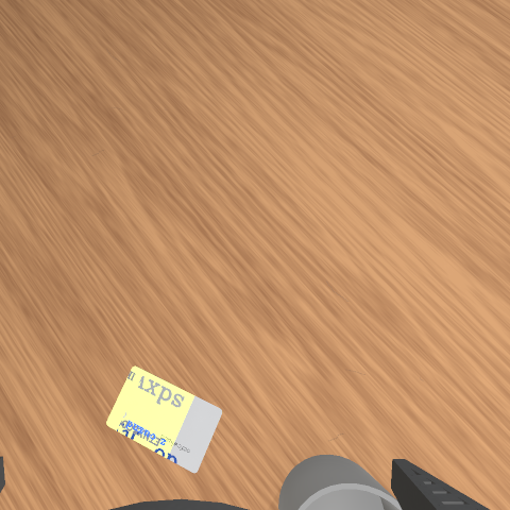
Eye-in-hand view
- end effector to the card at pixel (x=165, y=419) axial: 22.5 centimetres
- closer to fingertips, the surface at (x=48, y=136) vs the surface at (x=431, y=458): the surface at (x=431, y=458)
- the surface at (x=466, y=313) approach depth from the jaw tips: 23.4 centimetres
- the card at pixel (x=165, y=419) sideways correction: left 3.2 centimetres
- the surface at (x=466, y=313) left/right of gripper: right
